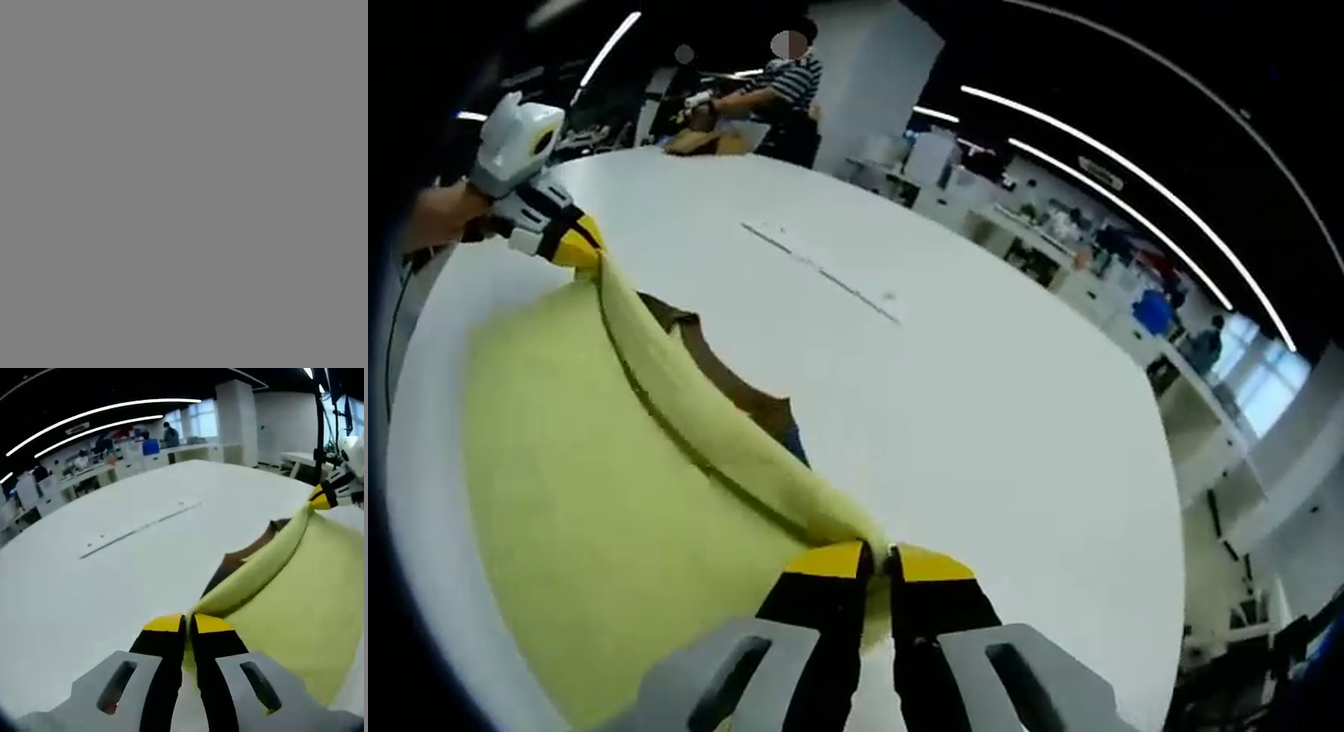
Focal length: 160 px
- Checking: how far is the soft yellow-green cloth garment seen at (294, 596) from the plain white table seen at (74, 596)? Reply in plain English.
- The soft yellow-green cloth garment seen at (294, 596) and the plain white table seen at (74, 596) sit about 29.2 centimetres from each other.
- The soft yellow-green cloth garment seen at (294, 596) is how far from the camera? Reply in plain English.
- The soft yellow-green cloth garment seen at (294, 596) lies at roughly 14.1 centimetres from the camera.
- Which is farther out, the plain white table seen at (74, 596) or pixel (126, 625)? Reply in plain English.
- Of the two, the plain white table seen at (74, 596) and pixel (126, 625), the farther is the plain white table seen at (74, 596).
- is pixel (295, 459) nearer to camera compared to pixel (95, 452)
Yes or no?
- yes
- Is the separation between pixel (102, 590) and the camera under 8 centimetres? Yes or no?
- no
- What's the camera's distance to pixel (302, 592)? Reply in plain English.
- Along the camera's viewing axis, pixel (302, 592) is 14.1 centimetres out.
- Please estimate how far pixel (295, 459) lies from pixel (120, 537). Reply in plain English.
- Straight-line distance, pixel (295, 459) to pixel (120, 537): 206.9 centimetres.
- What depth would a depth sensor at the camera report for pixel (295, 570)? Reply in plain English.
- The z-distance from the camera to pixel (295, 570) is 16.6 centimetres.
